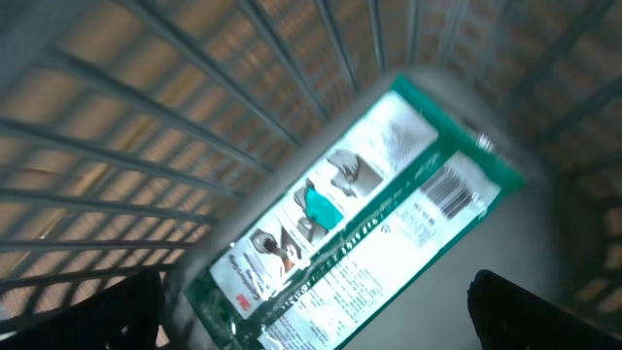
Q: how far apart the surface at (351, 103) and the surface at (577, 168)
Reply in plain English.
A: The distance is about 18.4 centimeters.
Q: Is it the case that the surface at (551, 313) lies farther from the camera than the surface at (272, 329)? True or false?
A: False.
Q: Which one is closer up, the surface at (606, 221) or the surface at (241, 53)? Reply in plain English.
A: Closer: the surface at (241, 53)
Q: what depth is the surface at (577, 168) at
Reply in plain English.
A: Around 23.4 centimeters.
Q: Tell me the distance between the camera and the surface at (351, 103). Reply in plain English.
A: 29.1 centimeters or so.
Q: Find the depth of the surface at (390, 254). Reply in plain English.
A: 27.1 centimeters, roughly.
Q: If I drew a straight line from the surface at (241, 53) to the surface at (272, 329), how long would it be? Reply in plain English.
A: ~23.4 centimeters
